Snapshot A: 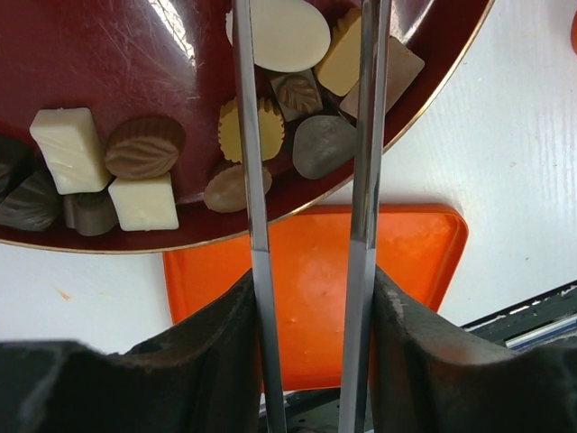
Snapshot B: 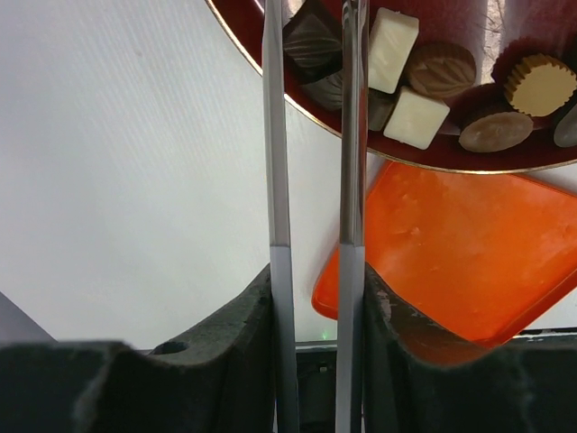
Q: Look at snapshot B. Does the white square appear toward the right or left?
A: right
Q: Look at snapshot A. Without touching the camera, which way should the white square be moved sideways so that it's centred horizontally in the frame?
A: right
